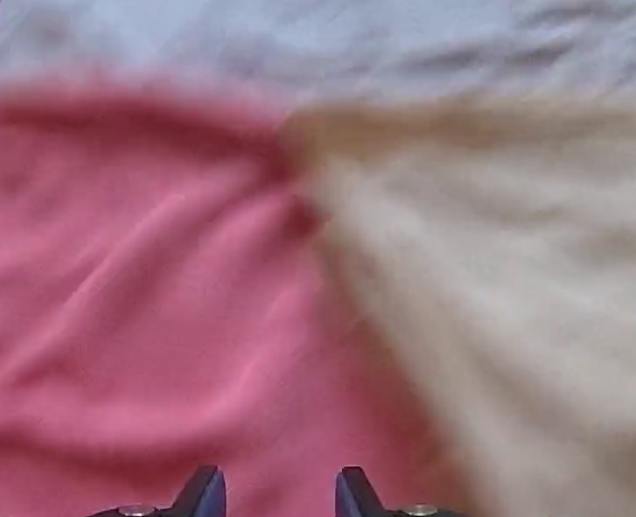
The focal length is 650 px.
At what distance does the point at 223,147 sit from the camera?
0.279 m

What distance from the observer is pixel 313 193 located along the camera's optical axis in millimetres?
267

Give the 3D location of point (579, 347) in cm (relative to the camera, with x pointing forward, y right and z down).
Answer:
(24.3, 10.3, 3.3)

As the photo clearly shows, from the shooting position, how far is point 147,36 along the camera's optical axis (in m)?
0.337

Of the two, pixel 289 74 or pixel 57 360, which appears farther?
pixel 289 74

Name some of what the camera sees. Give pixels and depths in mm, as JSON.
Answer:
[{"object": "folded beige shirt", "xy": [634, 304], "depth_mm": 260}, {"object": "pink blanket", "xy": [108, 319], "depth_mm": 223}]

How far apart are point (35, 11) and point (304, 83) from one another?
0.171 metres

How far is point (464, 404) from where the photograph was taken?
0.705 feet

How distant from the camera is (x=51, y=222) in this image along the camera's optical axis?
24.5cm

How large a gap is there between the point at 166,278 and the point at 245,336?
3.7cm

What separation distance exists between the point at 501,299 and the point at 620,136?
13.5 cm

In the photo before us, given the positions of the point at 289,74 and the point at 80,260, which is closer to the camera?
the point at 80,260

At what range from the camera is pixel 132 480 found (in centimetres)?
19.3

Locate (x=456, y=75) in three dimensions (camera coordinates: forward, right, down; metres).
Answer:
(0.350, 0.077, -0.102)

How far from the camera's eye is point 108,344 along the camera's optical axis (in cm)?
21.8

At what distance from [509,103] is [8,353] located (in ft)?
0.808

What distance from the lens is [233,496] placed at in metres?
0.196

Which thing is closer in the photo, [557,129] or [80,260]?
[80,260]
